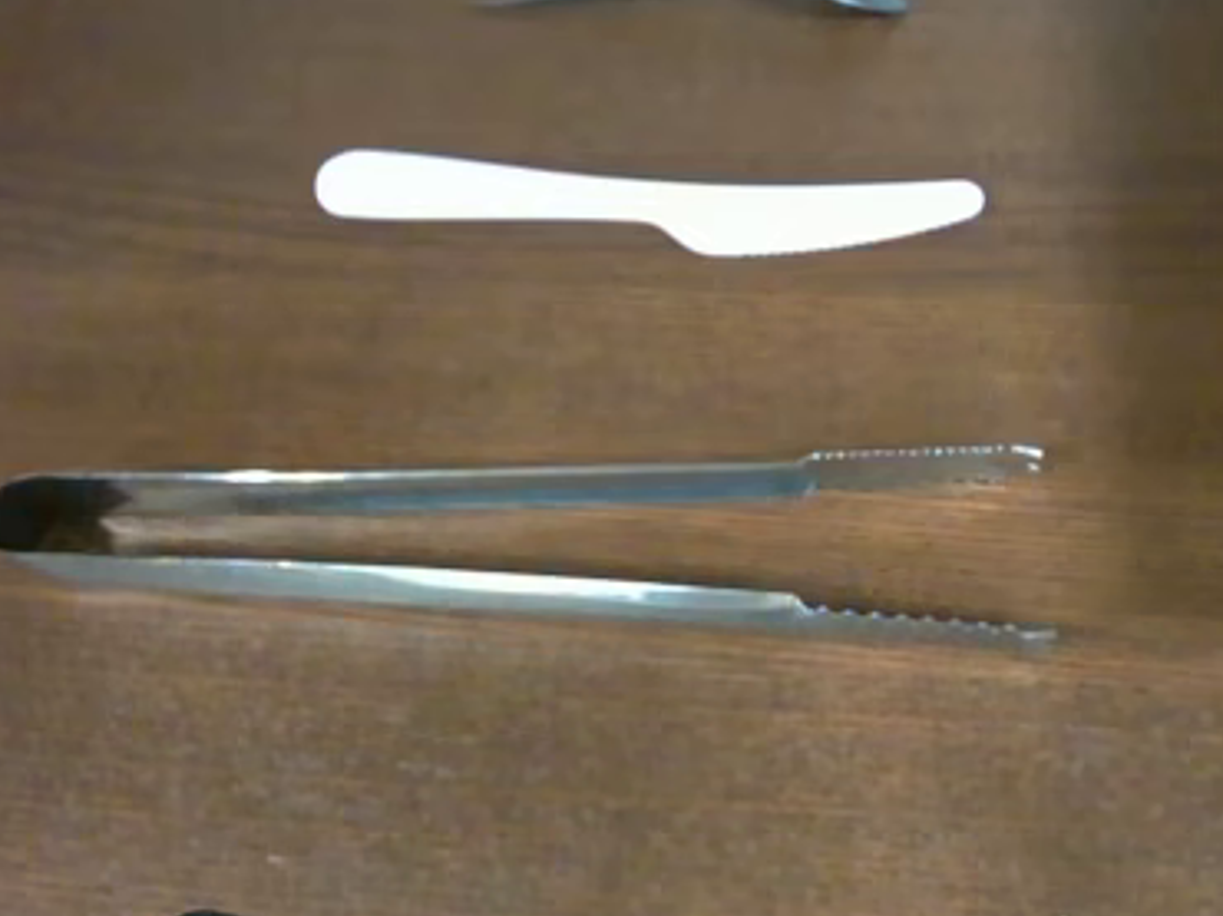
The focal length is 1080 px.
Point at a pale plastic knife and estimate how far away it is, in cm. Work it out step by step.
Location: (388, 186)
Edge pixels: (315, 191), (955, 224)
Size in pixels = √((955 − 315)² + (224 − 191)²) = 641 px
Physical size ≈ 17.3 cm
Distance from the camera = focal length × physical size ÷ size in pixels = 1080 × 17.3 ÷ 641 = 29.1 cm
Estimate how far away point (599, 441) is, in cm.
24.3
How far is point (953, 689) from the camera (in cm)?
20.8
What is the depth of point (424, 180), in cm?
28.9
